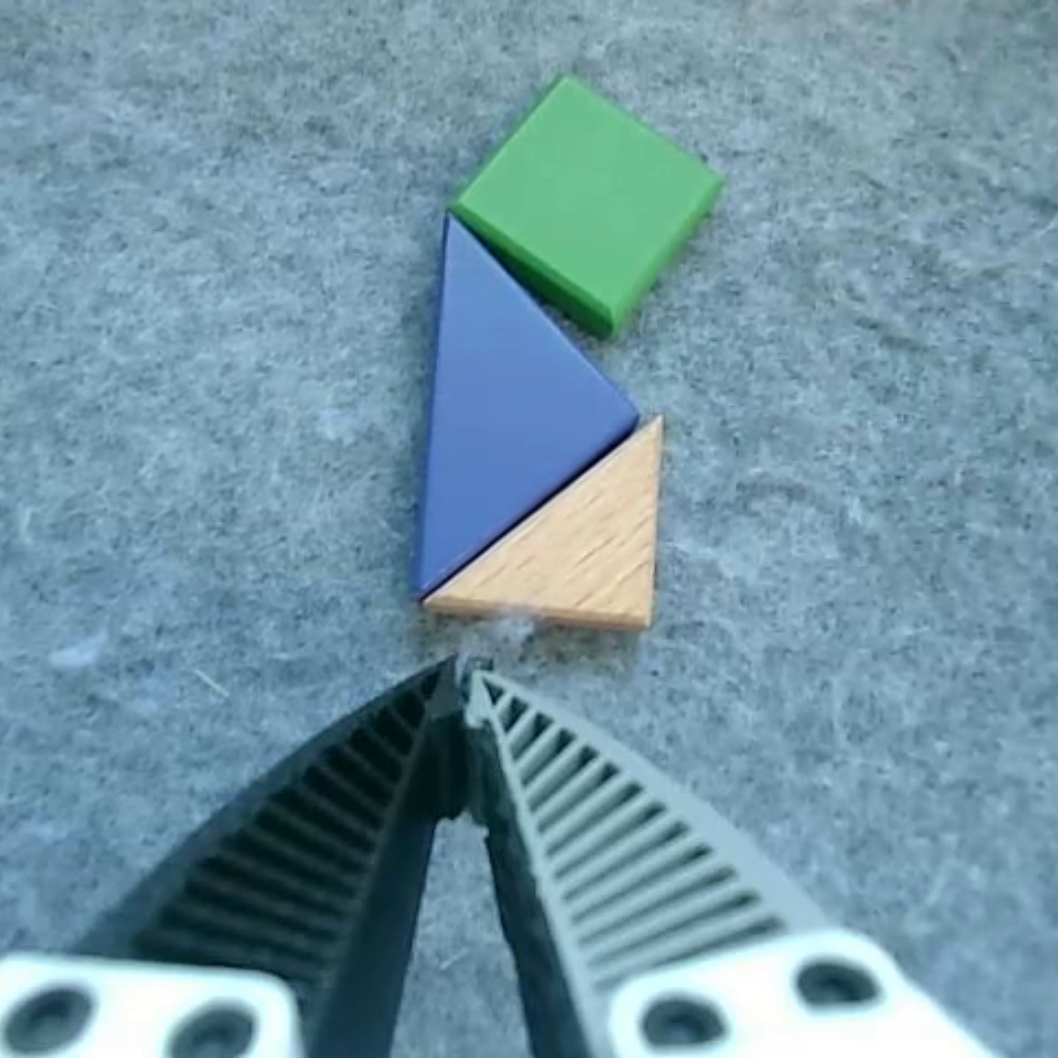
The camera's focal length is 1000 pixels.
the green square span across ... 34 millimeters.
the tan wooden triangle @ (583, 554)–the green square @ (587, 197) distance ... 62 millimeters.
